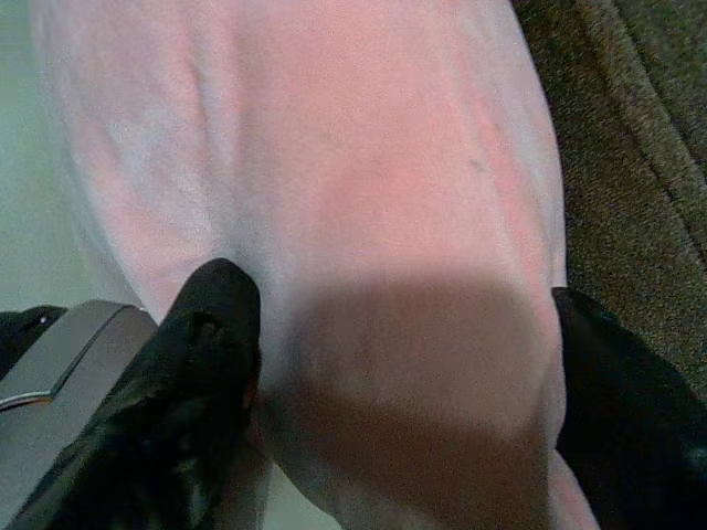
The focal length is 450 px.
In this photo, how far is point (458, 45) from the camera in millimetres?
73

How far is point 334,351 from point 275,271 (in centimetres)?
1.7

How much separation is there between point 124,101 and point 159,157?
0.051ft

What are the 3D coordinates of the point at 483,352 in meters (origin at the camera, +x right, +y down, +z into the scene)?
(0.019, 0.013, 0.065)

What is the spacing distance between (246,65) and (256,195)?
22 millimetres

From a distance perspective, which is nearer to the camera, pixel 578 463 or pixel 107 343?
pixel 578 463

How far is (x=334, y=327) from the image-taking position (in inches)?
2.83

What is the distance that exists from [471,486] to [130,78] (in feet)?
0.323

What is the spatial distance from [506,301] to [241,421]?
0.141 ft

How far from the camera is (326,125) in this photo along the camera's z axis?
70mm

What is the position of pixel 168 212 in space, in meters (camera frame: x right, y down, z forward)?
(-0.040, -0.011, 0.096)

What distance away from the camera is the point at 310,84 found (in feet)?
0.232

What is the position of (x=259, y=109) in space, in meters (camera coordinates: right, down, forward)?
(-0.016, -0.026, 0.075)

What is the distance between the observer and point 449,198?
0.218ft

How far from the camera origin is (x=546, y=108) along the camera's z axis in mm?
99

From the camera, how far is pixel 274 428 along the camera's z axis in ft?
0.266

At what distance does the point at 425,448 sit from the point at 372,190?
0.039m

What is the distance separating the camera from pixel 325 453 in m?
0.075

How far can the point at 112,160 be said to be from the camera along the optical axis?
4.06 inches

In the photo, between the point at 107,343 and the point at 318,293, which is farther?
the point at 107,343
